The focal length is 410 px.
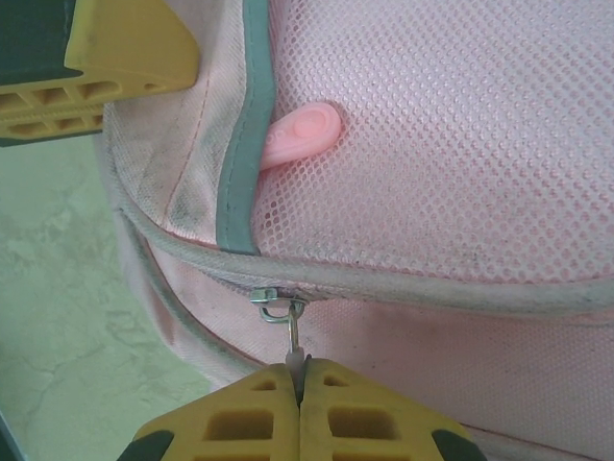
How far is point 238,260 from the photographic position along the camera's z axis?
0.097 meters

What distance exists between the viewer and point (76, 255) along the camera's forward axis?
30.2cm

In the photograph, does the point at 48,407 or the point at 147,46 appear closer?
the point at 147,46

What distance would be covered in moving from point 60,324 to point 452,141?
0.311m

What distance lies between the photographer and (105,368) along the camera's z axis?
0.269 meters

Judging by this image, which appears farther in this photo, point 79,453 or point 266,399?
point 79,453

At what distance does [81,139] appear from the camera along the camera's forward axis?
32.1cm

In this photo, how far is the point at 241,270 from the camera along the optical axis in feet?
0.317

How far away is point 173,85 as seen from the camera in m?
0.119

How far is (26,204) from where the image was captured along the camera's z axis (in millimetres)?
346

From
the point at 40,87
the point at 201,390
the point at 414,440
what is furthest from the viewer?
the point at 201,390

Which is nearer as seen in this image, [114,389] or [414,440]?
[414,440]

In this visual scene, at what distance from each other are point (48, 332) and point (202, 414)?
0.986 ft

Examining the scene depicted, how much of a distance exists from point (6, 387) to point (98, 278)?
0.134 metres

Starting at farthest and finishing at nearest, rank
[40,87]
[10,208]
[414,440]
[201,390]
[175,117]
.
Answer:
1. [10,208]
2. [201,390]
3. [175,117]
4. [40,87]
5. [414,440]

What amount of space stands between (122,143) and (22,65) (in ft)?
0.102

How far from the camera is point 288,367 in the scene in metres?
0.086

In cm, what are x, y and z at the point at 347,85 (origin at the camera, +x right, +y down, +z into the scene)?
(1.0, -3.7, 10.4)

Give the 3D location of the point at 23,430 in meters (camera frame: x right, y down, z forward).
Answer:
(-0.213, 0.150, 0.302)

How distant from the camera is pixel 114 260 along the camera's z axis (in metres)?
0.282

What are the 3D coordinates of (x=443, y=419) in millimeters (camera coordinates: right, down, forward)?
(22, 31, 66)

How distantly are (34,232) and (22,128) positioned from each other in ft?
0.836

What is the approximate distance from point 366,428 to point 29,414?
1.091 ft
